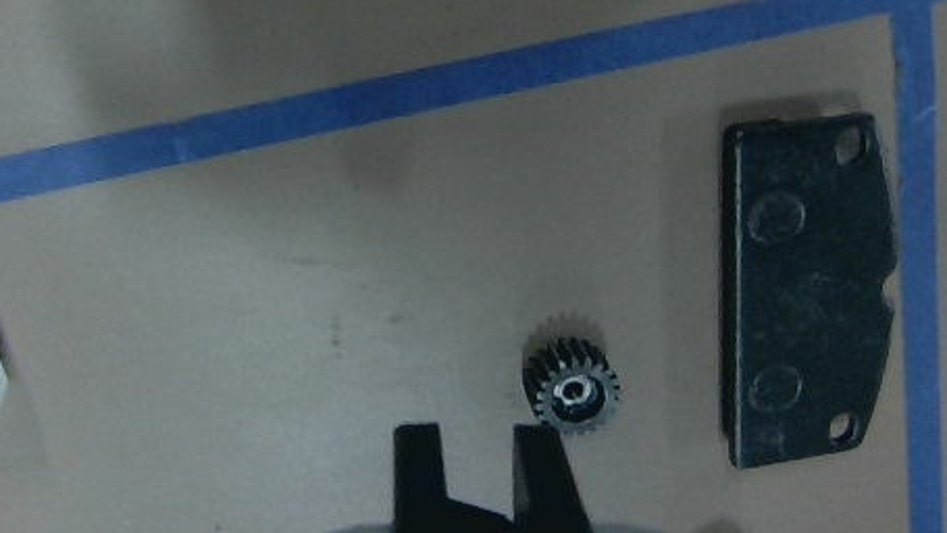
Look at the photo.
Tell me the width of the bearing gear in the real world.

Around 21 millimetres

